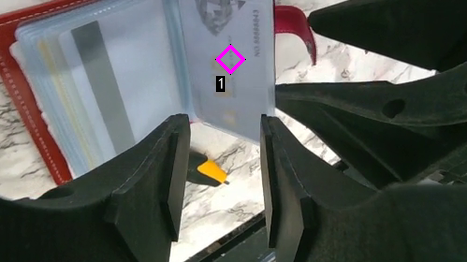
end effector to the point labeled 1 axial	1.9 inches
